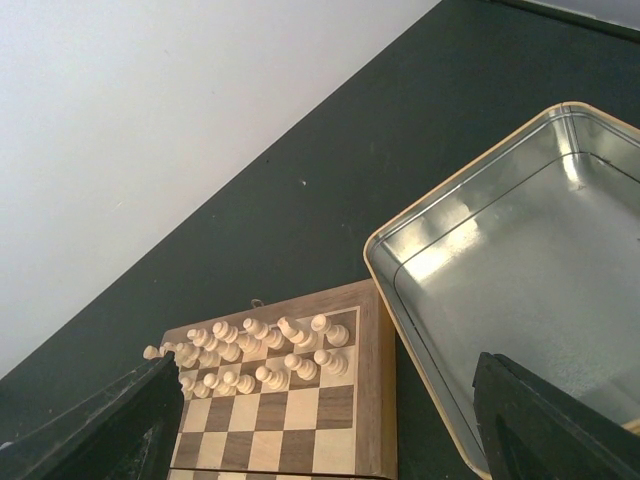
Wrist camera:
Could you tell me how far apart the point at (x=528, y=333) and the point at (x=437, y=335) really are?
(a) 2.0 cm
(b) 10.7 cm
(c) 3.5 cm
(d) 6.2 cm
d
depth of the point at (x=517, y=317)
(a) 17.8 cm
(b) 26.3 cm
b
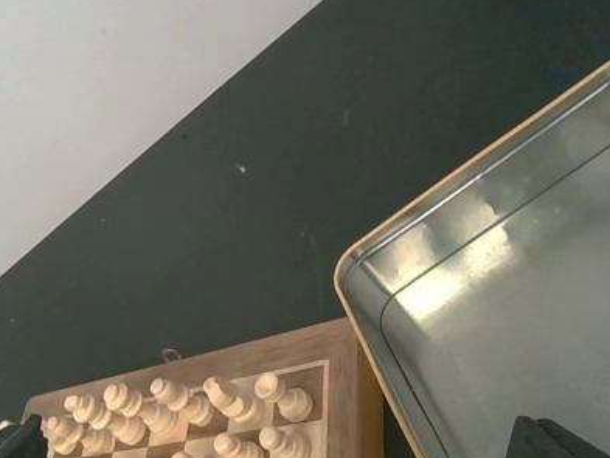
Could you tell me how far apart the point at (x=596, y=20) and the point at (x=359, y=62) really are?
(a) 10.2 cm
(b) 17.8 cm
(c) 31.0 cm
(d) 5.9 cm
b
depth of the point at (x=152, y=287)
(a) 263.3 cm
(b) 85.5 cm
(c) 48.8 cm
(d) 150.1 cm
c
